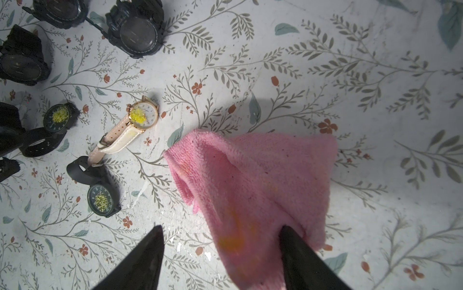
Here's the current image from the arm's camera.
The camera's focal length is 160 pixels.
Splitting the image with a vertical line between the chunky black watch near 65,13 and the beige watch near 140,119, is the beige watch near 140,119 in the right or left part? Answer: right
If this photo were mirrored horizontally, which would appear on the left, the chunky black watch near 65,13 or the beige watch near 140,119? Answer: the beige watch
